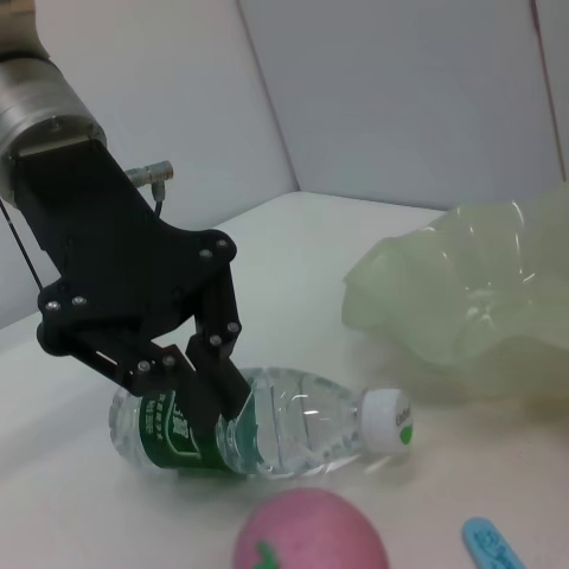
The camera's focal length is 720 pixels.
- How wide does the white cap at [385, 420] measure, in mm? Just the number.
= 26
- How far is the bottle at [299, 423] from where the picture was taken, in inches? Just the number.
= 15.1
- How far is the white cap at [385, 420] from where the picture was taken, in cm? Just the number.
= 35.8
